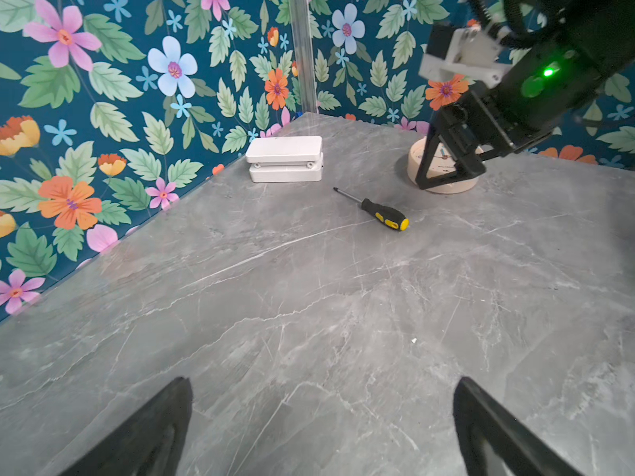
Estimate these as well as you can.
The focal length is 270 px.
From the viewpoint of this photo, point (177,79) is 49.0 centimeters away.
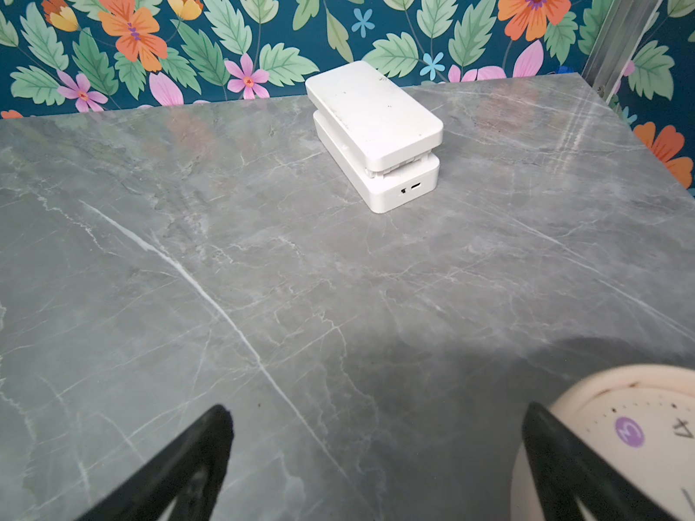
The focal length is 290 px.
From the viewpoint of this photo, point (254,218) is 25.7 centimeters away.
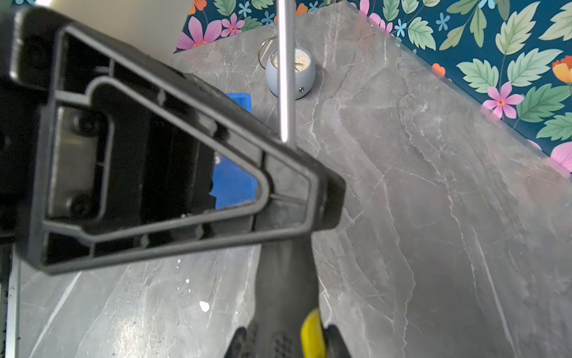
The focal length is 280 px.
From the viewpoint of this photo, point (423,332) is 29.1 centimeters away.
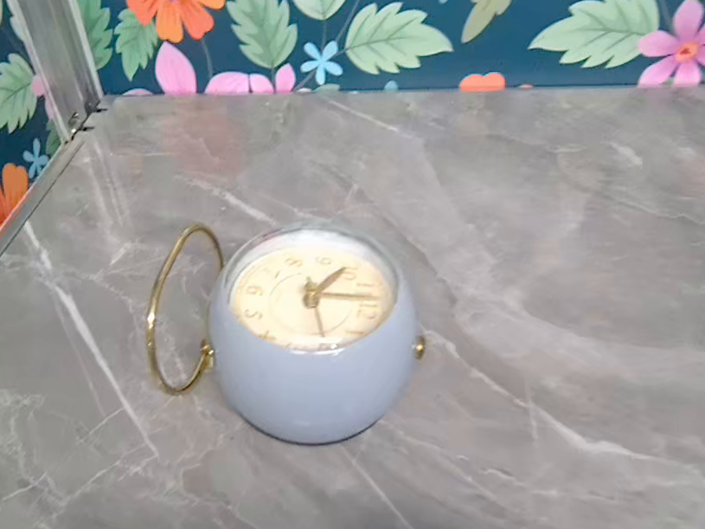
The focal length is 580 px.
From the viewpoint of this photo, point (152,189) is 37.8 centimeters away.
